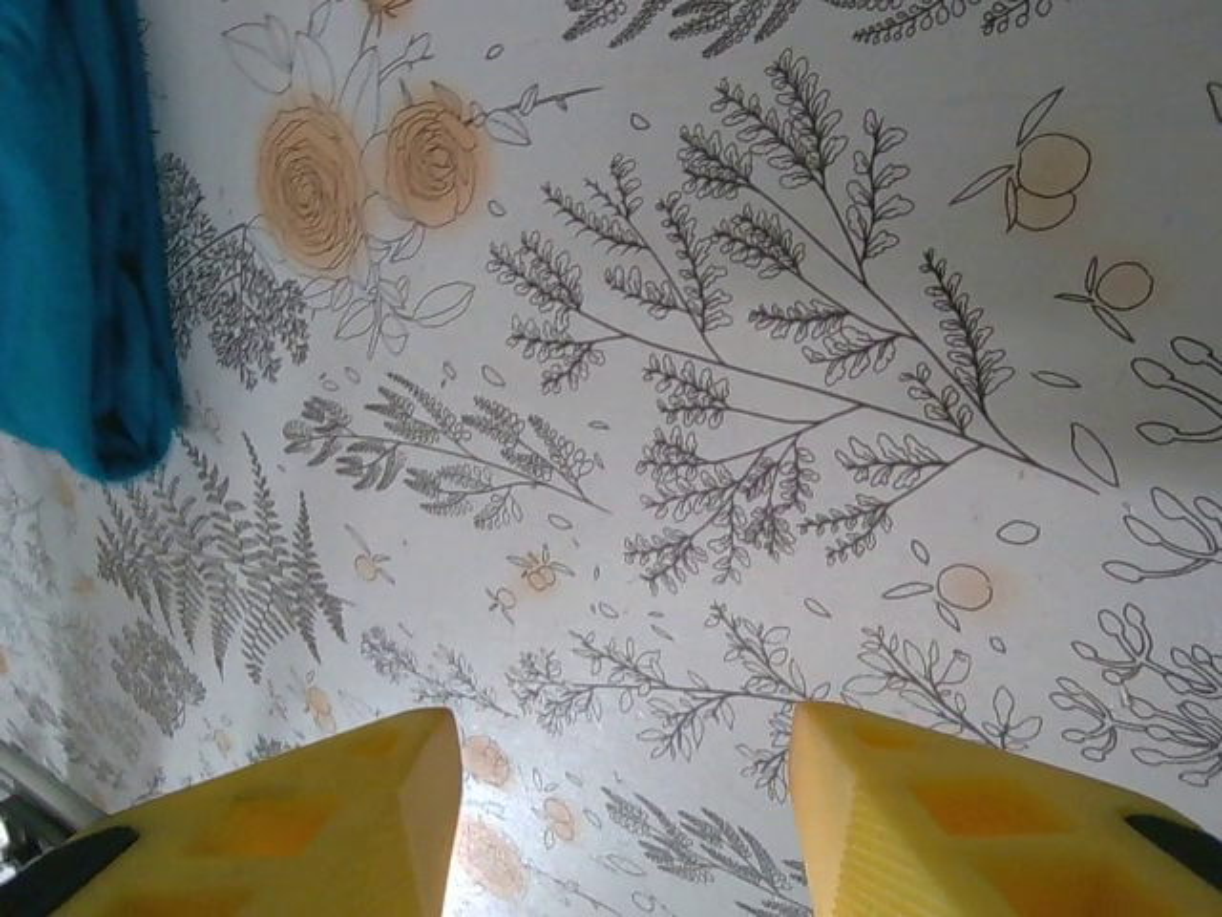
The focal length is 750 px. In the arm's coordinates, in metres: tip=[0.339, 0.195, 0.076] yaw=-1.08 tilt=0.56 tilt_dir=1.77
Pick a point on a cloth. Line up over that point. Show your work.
Cloth: at (90, 390)
Where the gripper would land: (791, 557)
Offset right in the image ≈ -0.216 m
Offset up in the image ≈ 0.019 m
Image right, in the arm's axes = (cos(yaw), sin(yaw)) = (cos(-1.08), sin(-1.08)) = (0.471, -0.882)
Image up, in the arm's axes = (-sin(yaw), cos(yaw)) = (0.882, 0.471)
Move = offset right * image right + offset up * image up = -0.216 * (0.471, -0.882) + 0.019 * (0.882, 0.471) = (-0.085, 0.199) m
Target = tip + move = (0.339, 0.195) + (-0.085, 0.199) = (0.254, 0.394) m
Distance to move = sqrt((-0.085)^2 + 0.199^2) = 0.216 m
Lined up already (within 0.02 m)? 0.216 >= 0.02, so no
